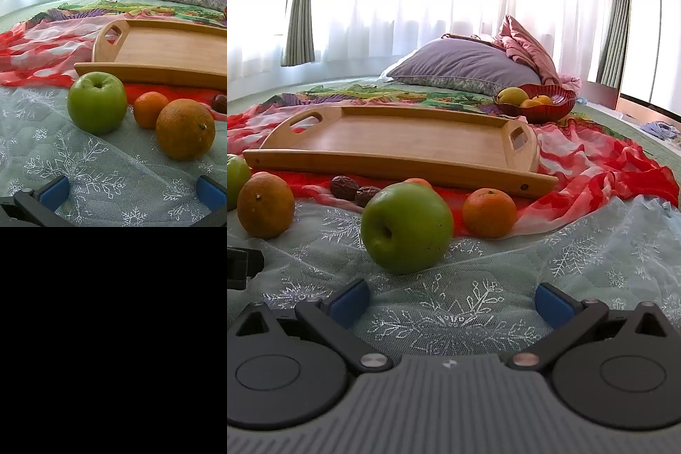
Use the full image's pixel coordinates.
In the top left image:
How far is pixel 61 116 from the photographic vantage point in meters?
0.206

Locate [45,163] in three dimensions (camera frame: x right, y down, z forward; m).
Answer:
(-0.061, 0.043, 0.163)

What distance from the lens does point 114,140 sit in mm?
178

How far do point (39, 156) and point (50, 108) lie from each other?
0.068 m

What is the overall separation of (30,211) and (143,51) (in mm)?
297

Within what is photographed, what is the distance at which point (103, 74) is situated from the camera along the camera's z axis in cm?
18.0

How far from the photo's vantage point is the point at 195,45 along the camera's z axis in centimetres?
33.5

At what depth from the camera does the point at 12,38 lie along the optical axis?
0.474 m

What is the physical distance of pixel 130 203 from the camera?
0.424 feet

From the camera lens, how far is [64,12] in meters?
0.611

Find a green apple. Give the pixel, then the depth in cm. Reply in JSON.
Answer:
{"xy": [96, 102], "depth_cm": 16.4}

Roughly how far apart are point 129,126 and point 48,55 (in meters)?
0.214

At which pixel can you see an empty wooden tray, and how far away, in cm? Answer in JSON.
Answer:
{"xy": [187, 52], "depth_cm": 31.0}

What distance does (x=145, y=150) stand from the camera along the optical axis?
0.166 metres

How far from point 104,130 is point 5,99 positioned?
0.561ft

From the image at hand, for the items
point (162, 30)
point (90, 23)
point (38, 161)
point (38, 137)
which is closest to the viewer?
point (38, 161)

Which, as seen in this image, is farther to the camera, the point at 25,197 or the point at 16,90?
the point at 16,90

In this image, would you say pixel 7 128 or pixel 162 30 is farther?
pixel 162 30

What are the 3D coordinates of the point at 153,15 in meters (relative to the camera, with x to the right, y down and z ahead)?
(0.119, -0.317, 0.561)
